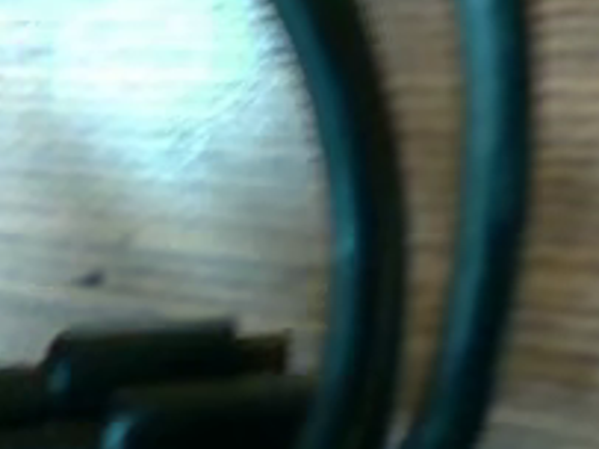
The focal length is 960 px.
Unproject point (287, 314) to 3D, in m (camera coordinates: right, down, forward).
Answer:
(-0.001, 0.013, 0.144)

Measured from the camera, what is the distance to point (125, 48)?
162 mm

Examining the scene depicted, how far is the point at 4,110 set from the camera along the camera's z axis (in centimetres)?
17.6

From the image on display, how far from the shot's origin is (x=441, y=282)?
5.20 inches

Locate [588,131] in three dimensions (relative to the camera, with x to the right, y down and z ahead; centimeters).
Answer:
(3.8, -1.2, 12.2)

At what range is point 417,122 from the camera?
0.13 m

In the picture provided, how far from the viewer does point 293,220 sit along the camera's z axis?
144 mm

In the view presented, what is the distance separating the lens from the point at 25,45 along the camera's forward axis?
0.17 m

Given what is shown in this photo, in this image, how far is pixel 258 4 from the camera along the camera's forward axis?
5.85 inches

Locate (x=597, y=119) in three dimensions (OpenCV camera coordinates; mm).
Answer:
(39, -14, 121)

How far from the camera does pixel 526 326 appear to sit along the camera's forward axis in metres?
0.12

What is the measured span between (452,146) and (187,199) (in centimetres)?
4.6

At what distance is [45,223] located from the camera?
0.557ft
